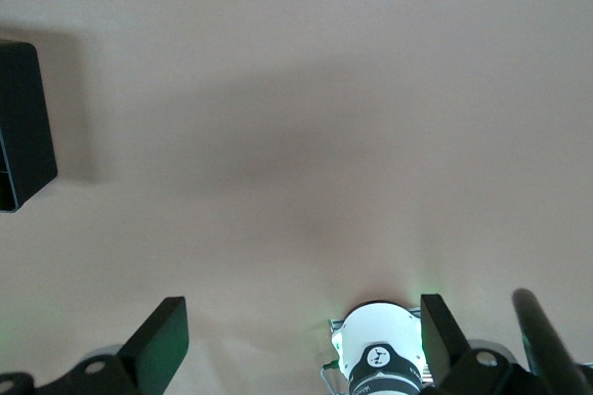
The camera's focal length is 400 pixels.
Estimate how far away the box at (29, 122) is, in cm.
58.7
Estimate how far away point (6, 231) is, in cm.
72.4
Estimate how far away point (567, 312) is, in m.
0.731
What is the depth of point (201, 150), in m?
0.643
